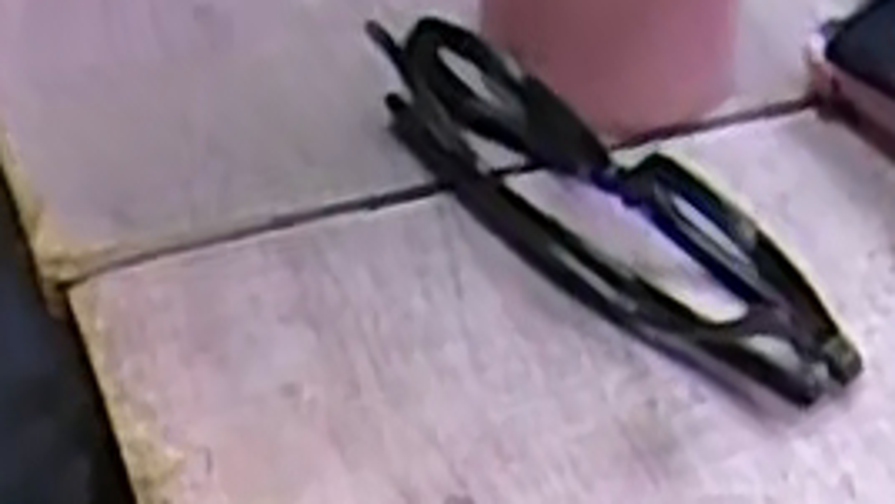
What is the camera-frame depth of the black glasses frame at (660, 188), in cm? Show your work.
Edges: (376, 45), (857, 351)
Physical span across the line of sight ≈ 12.8 cm
Apparent span = √((857 - 376)² + (351 - 45)²) = 570 px
Focal length ≈ 2080 px
Depth = focal length × physical span / apparent span = 2080 × 12.8 / 570 = 46.7 cm
